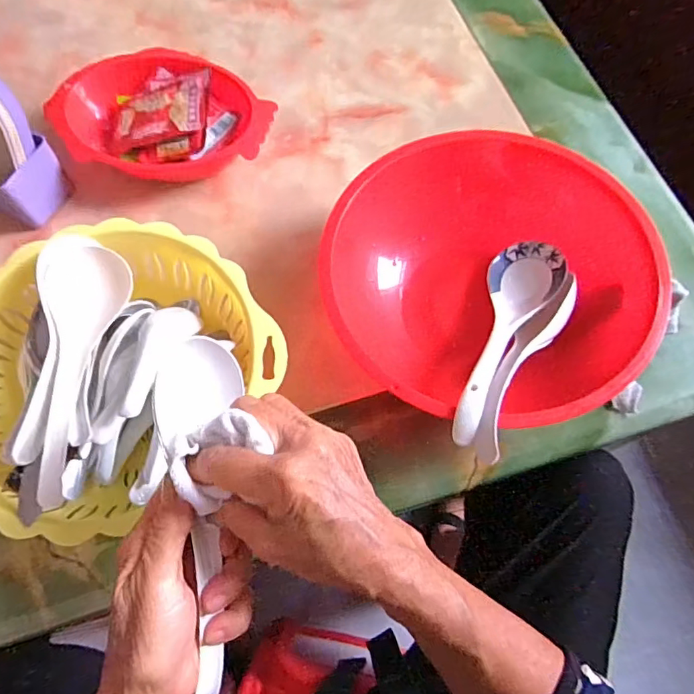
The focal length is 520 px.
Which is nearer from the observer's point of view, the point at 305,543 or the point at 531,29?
the point at 305,543

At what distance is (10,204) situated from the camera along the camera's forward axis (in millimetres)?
480

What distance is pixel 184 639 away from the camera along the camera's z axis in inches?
9.67

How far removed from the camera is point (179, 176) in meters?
0.51

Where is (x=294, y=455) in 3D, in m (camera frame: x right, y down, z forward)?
(-0.026, 0.053, 0.246)

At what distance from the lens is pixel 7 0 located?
25.59 inches

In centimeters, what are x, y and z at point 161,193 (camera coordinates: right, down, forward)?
(-18.4, -14.8, 51.8)

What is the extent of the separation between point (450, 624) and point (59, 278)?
1.181ft

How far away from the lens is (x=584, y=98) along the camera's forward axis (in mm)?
576

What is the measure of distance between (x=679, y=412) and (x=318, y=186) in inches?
15.03

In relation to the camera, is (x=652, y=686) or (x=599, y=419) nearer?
(x=599, y=419)

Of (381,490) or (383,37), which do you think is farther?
(383,37)

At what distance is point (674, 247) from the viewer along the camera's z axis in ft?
1.63

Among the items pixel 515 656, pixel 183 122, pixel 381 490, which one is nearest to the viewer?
pixel 515 656

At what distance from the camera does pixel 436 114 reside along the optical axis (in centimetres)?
55.9

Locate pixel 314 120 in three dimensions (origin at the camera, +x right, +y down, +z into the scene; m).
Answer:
(-0.036, -0.235, 0.564)

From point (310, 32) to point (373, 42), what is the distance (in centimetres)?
7.3

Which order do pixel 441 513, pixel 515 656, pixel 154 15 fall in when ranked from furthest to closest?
pixel 441 513
pixel 154 15
pixel 515 656

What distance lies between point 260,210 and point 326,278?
162mm

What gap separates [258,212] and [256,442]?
1.052 feet

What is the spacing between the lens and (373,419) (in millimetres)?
423

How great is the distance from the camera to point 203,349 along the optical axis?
29.9cm

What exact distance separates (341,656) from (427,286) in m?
0.45
